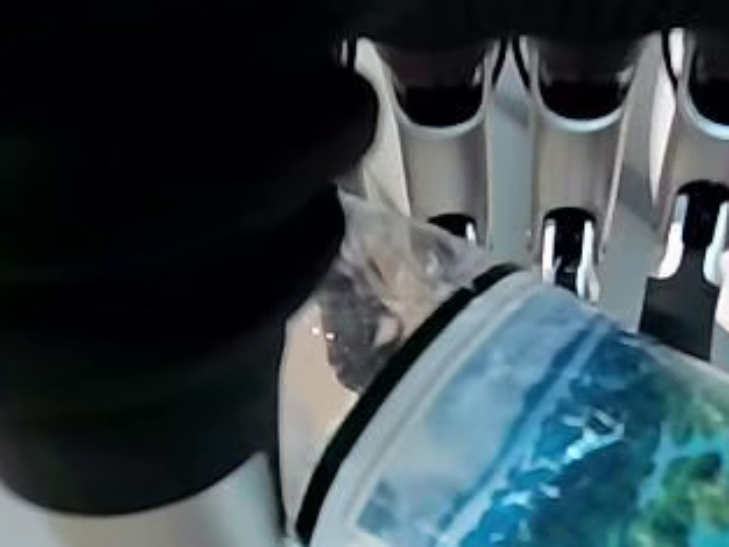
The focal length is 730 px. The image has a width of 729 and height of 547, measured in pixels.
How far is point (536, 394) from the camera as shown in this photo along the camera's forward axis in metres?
0.091

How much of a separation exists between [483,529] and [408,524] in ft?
0.045

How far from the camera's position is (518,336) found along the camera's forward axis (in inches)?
3.64

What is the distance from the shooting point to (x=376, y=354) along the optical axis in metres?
0.075

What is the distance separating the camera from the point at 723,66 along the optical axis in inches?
3.37

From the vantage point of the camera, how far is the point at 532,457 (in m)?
0.086

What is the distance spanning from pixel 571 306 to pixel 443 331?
3.2cm

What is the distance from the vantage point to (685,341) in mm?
111

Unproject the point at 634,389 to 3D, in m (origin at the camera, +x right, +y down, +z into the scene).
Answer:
(0.035, 0.015, 0.091)

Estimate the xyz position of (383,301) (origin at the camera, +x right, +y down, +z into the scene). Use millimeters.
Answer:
(2, 3, 78)

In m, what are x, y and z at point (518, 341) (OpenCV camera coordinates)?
(0.020, 0.008, 0.093)

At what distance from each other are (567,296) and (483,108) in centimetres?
6.0

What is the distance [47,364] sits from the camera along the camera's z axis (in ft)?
0.165

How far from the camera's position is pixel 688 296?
113 millimetres

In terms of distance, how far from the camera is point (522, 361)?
9.3 cm

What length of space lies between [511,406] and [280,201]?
4.9 cm
